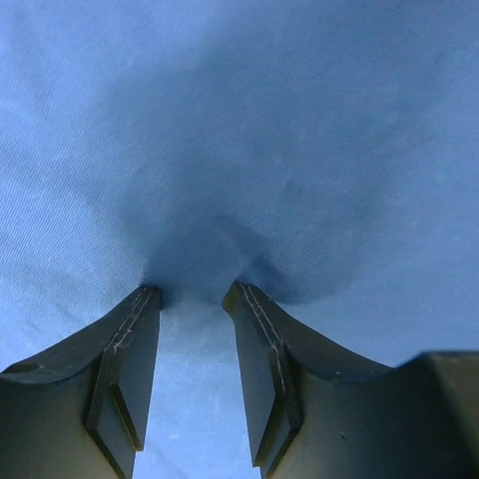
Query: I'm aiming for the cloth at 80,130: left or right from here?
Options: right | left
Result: left
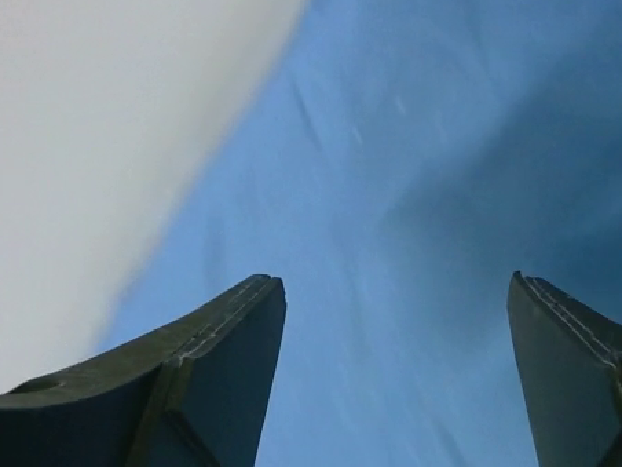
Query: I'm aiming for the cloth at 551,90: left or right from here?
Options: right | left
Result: right
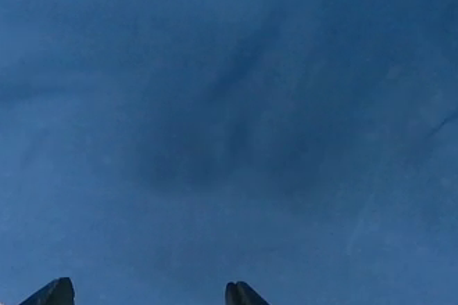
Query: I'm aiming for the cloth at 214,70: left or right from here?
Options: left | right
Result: right
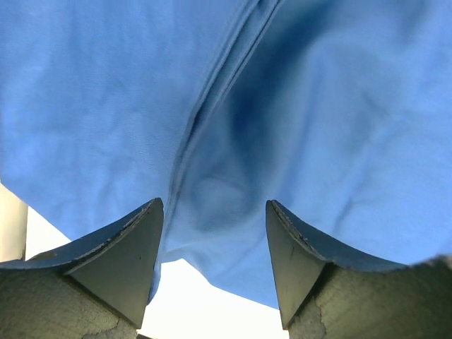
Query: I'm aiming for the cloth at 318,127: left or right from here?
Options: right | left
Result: right
